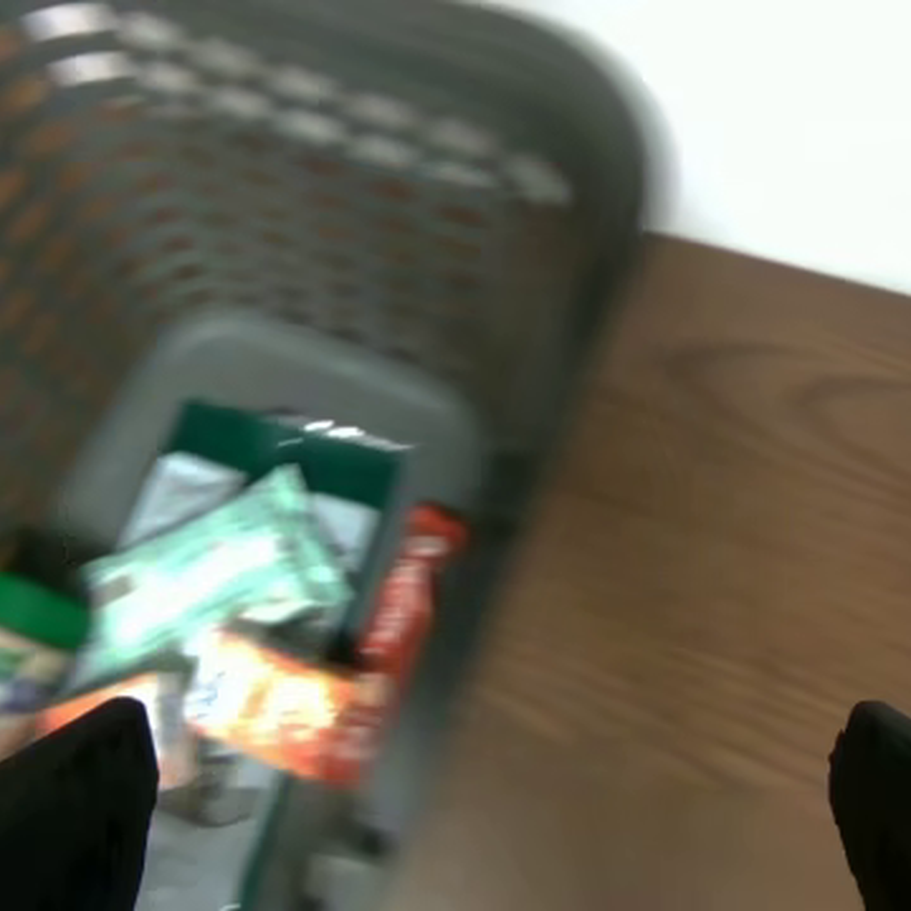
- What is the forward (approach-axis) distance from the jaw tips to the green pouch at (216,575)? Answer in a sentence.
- The approach depth from the fingertips to the green pouch at (216,575) is about 293 millimetres.
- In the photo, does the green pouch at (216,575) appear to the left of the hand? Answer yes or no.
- Yes.
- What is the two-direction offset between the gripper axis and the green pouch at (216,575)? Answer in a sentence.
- To line the gripper up with the green pouch at (216,575) in its own frame, it should move 144 millimetres left and 177 millimetres down.
